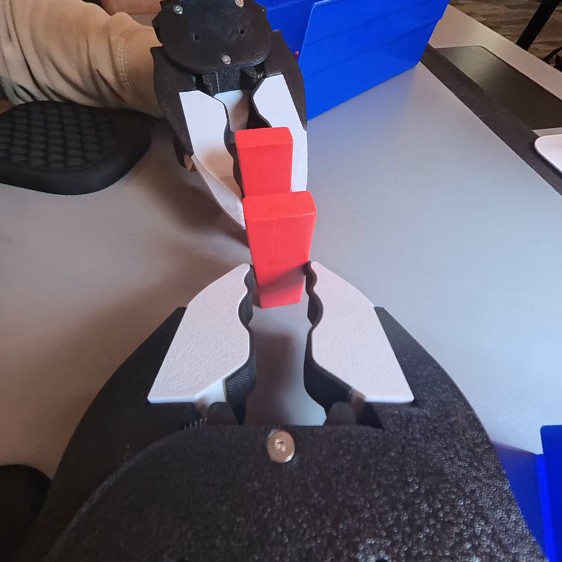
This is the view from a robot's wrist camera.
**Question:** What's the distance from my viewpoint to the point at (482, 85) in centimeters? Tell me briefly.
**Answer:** The range from the camera to the point at (482, 85) is 34.3 centimetres.

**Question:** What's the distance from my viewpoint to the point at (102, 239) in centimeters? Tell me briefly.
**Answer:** The range from the camera to the point at (102, 239) is 20.4 centimetres.

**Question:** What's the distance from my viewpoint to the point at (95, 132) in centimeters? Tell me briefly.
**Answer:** The range from the camera to the point at (95, 132) is 24.8 centimetres.

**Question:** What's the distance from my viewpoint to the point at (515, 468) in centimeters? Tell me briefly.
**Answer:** The range from the camera to the point at (515, 468) is 12.7 centimetres.

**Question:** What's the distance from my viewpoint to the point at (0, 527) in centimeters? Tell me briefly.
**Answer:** The range from the camera to the point at (0, 527) is 10.2 centimetres.

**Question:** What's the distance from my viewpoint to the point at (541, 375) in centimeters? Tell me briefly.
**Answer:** The range from the camera to the point at (541, 375) is 15.0 centimetres.

